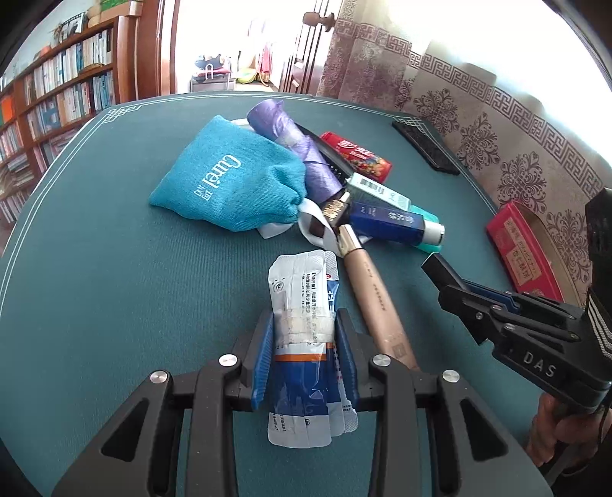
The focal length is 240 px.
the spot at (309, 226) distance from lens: 0.18 m
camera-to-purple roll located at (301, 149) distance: 0.19 m
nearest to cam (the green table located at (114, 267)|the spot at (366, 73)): the green table located at (114, 267)
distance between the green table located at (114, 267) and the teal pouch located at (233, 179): 0.12 m
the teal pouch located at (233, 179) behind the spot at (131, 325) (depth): 0.04 m
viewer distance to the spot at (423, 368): 0.15 m
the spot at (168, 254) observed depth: 0.16 m
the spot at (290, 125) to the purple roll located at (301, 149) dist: 0.03 m
